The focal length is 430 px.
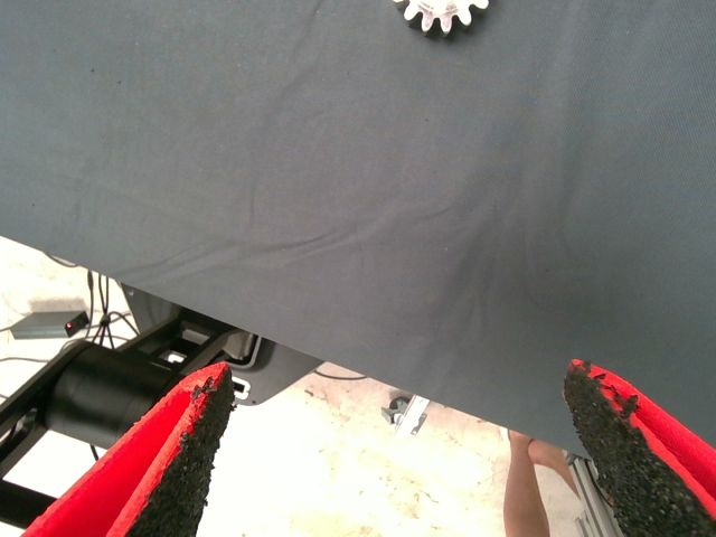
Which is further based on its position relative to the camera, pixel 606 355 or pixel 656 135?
pixel 606 355

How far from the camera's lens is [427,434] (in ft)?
4.777

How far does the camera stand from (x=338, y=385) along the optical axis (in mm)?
1417

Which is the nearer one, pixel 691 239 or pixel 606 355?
pixel 691 239

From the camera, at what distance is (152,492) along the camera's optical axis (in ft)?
0.208

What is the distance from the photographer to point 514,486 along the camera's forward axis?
1.178 metres

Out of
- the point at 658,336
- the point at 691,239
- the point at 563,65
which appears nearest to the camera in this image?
the point at 563,65

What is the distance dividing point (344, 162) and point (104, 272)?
191mm

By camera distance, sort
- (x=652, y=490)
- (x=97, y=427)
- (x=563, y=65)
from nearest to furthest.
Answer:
1. (x=652, y=490)
2. (x=563, y=65)
3. (x=97, y=427)

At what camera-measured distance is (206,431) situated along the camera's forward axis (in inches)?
3.22

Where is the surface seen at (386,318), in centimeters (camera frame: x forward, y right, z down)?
(30.4, 1.5, 3.9)

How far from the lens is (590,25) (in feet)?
0.717

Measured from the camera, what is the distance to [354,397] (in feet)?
4.681

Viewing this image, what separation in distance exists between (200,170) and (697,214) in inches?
12.02

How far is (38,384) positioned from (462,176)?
55.1 cm

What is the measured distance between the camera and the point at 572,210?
0.859 feet

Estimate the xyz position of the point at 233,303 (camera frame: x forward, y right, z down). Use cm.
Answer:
(30.8, -9.5, 3.0)

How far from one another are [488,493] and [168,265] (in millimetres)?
1585

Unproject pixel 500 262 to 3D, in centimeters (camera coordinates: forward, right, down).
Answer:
(28.3, 8.9, 0.0)

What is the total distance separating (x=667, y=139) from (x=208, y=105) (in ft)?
0.872

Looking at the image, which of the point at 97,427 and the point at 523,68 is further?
the point at 97,427

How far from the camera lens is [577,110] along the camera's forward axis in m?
0.237

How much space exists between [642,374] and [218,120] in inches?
13.07
